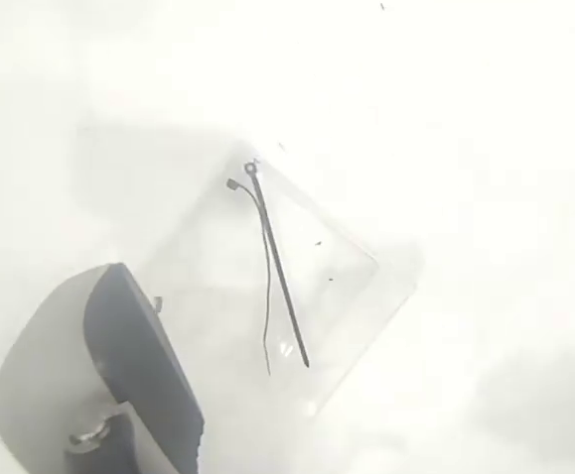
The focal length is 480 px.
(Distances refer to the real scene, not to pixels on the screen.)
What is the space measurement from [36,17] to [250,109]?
85 mm

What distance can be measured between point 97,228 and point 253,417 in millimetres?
113

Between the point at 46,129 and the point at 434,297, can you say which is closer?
the point at 46,129

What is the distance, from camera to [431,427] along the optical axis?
25.1cm

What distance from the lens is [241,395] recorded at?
23.6cm

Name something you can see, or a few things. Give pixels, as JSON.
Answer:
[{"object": "clear plastic sheet", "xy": [339, 314]}]

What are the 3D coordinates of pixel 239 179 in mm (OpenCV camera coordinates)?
(-20, -25, 222)

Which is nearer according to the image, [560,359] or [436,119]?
[436,119]

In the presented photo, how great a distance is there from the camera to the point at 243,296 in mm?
229

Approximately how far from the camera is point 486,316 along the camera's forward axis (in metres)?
0.245

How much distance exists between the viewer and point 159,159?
0.714ft

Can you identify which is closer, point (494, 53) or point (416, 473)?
point (494, 53)

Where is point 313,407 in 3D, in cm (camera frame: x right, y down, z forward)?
(1.2, 8.7, 24.1)

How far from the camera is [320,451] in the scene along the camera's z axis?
24.5 cm

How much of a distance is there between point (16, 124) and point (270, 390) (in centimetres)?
15.5

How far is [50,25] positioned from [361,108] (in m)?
0.127

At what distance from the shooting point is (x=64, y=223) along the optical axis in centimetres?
21.8

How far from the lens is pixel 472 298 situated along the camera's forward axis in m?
0.242
